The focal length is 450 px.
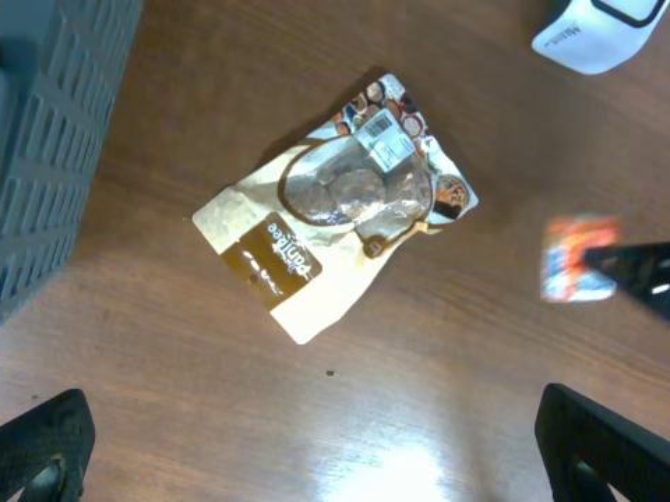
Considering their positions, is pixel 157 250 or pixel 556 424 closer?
pixel 556 424

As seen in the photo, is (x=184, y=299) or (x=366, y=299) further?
(x=366, y=299)

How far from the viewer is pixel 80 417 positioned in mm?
89

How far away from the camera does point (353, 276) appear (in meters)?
0.417

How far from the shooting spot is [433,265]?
1.538ft

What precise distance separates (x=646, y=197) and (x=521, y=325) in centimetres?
21.0

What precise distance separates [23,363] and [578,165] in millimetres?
584

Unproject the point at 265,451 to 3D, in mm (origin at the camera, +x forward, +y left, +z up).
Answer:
(444, 69, -198)

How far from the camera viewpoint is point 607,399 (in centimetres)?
53.6

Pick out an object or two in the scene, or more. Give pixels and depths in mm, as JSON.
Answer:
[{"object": "packet", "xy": [578, 258], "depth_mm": 420}, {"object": "scanner", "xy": [596, 32], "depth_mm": 430}]

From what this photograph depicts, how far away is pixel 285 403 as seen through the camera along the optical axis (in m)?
0.444

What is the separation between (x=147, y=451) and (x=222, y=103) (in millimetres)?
331

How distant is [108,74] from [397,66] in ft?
0.866

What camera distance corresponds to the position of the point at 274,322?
1.428 feet

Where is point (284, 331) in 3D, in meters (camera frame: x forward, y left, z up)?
(0.438, 0.050, -0.078)

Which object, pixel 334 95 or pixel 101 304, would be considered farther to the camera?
pixel 334 95

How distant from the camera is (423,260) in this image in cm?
46.6

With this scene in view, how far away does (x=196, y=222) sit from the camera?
408 millimetres
